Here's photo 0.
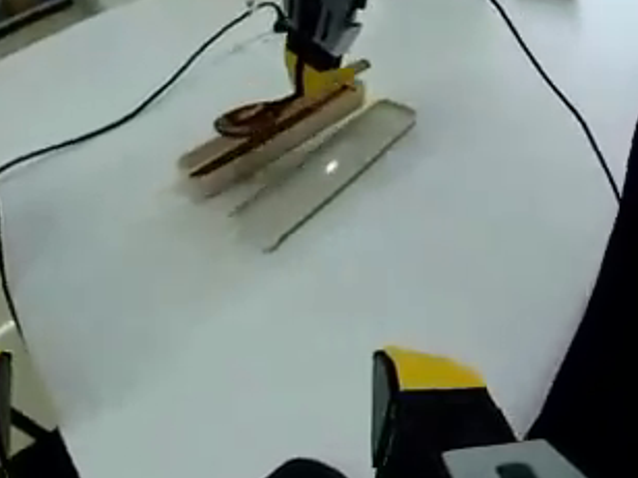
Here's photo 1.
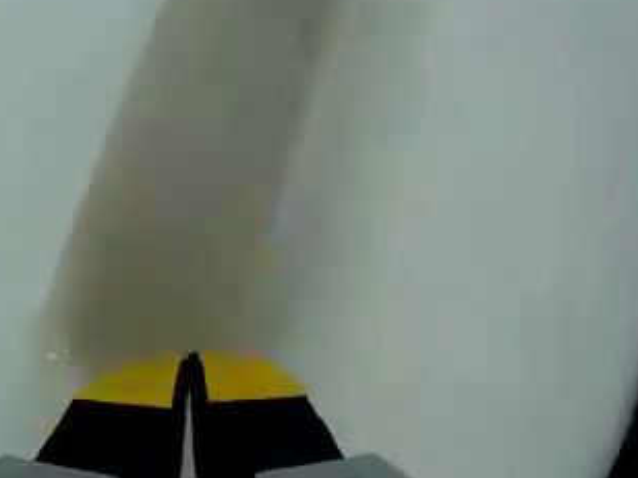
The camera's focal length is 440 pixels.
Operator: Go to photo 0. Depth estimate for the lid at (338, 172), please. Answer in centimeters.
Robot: Approx. 42.1 centimeters.
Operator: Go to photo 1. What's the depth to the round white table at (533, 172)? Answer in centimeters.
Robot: Approx. 19.1 centimeters.
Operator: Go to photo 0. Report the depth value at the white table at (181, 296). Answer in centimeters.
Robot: Approx. 33.4 centimeters.
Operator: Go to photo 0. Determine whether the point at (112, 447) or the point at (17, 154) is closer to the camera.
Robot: The point at (112, 447).
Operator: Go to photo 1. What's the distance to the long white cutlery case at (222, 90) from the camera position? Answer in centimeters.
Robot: Approx. 15.1 centimeters.
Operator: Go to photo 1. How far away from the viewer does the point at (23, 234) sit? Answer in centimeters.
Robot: Approx. 13.2 centimeters.
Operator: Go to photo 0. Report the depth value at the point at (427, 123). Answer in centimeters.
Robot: Approx. 46.7 centimeters.
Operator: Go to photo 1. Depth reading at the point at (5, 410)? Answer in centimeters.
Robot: Approx. 13.1 centimeters.
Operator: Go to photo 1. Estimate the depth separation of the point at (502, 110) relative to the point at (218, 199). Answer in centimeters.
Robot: Approx. 3.5 centimeters.
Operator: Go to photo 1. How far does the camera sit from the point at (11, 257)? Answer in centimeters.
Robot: Approx. 13.1 centimeters.
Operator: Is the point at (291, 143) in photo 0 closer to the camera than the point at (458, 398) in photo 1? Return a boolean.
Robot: False
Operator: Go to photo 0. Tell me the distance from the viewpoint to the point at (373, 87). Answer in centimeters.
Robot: Approx. 52.4 centimeters.
